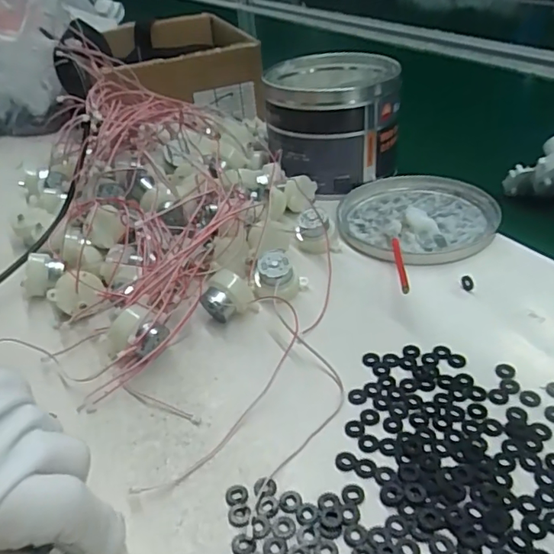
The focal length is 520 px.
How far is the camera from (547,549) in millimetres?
220

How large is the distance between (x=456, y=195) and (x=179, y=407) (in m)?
0.314

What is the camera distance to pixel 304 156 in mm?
478

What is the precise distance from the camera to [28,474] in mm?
194

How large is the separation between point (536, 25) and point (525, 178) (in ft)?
3.946

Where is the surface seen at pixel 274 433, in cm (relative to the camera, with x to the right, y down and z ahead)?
(-0.1, 8.3, 27.9)

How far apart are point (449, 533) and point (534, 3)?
1.488 meters

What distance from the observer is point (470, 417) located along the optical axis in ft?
0.915

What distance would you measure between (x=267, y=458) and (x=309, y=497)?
0.099 feet

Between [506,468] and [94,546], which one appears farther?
[506,468]

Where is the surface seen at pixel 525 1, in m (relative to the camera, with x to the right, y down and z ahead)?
(0.641, -0.712, 1.355)

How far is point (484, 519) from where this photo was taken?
23.1 cm

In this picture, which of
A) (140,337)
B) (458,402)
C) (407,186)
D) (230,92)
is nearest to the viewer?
(458,402)

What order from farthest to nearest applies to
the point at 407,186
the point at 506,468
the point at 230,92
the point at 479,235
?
the point at 230,92 → the point at 407,186 → the point at 479,235 → the point at 506,468

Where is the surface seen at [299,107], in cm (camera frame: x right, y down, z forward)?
(2.0, -14.8, 45.9)

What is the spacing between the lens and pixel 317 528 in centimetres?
23.5

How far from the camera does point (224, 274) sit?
0.350 m

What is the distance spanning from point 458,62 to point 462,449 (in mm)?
864

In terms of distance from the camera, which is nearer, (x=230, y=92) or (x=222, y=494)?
(x=222, y=494)

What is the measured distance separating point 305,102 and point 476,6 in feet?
4.296

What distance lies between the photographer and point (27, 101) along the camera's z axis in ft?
2.358

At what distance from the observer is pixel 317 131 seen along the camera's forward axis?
0.462m

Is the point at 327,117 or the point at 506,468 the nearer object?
the point at 506,468
